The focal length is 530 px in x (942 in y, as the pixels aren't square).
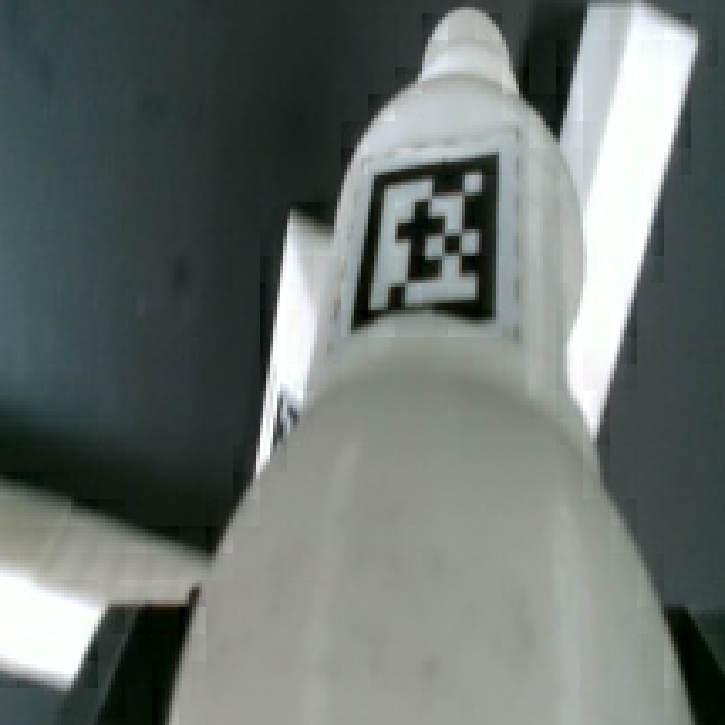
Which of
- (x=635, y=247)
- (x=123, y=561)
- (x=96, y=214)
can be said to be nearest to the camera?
(x=635, y=247)

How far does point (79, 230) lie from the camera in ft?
0.59

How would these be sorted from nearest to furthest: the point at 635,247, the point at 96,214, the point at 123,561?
the point at 635,247
the point at 96,214
the point at 123,561

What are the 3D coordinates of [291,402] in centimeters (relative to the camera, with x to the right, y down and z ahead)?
(-2.3, 0.7, 17.5)

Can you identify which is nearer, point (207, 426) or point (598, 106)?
point (598, 106)

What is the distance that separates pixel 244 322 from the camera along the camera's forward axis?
18.7cm

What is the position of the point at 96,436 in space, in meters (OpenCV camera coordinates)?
(-0.095, 0.015, 0.193)

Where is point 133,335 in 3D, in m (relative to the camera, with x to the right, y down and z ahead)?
(-0.079, -0.005, 0.186)

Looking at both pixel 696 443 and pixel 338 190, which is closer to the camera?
pixel 338 190

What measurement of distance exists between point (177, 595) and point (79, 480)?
4.2 centimetres

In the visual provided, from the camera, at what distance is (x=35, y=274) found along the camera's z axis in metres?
0.18

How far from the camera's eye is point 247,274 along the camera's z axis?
18.3cm

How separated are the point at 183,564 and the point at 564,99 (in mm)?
165

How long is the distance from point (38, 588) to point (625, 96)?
20.9 cm

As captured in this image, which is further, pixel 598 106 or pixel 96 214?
pixel 96 214

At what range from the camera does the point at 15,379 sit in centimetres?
18.8

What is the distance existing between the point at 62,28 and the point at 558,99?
15.8 centimetres

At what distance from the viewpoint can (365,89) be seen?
17.3cm

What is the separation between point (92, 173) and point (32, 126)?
0.02 meters

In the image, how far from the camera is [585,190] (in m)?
0.15

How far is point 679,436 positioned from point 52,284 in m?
0.23

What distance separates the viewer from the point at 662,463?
0.664ft

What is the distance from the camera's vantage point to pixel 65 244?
0.18 meters
